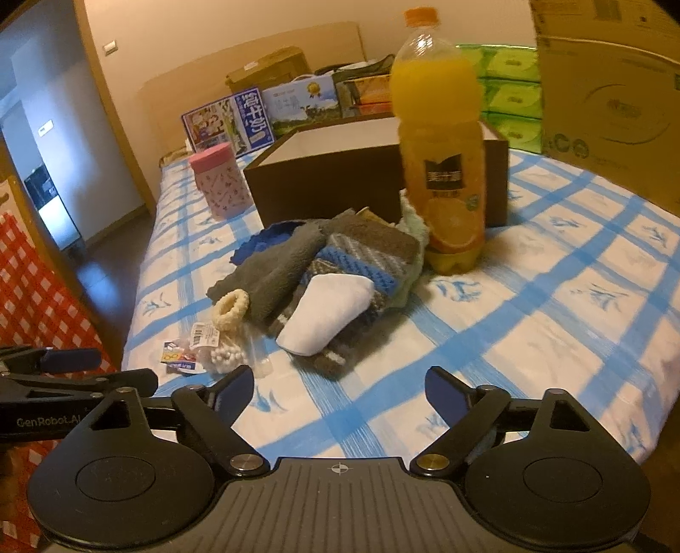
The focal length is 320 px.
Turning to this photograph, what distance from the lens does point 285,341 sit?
267mm

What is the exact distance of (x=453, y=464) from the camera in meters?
0.060

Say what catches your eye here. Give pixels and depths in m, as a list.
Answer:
- grey fleece cloth (272, 266): 0.330 m
- cream scrunchie (231, 309): 0.300 m
- open brown box (332, 178): 0.379 m
- folded white cloth (328, 312): 0.256 m
- tall orange juice bottle (442, 144): 0.252 m
- pink lidded canister (220, 185): 0.542 m

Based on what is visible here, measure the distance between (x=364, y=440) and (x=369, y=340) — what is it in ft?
0.317

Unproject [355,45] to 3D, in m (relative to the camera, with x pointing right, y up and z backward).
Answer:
(0.102, 1.599, -1.595)

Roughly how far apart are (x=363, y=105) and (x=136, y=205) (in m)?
2.577

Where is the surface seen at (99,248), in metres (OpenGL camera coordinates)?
(-2.273, 0.427, -2.360)

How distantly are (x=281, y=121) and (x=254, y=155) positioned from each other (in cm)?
18.2

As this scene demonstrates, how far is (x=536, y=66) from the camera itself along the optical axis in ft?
1.433

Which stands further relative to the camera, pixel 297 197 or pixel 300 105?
pixel 300 105

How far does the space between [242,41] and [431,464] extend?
204.8 cm

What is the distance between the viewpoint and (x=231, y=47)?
1311 mm

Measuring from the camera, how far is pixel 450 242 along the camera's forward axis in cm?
31.2

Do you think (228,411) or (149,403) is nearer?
(149,403)

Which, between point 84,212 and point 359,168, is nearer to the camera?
point 359,168

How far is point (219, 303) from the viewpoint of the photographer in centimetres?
31.8

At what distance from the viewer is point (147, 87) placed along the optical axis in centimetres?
124.2

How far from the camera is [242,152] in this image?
0.991 meters
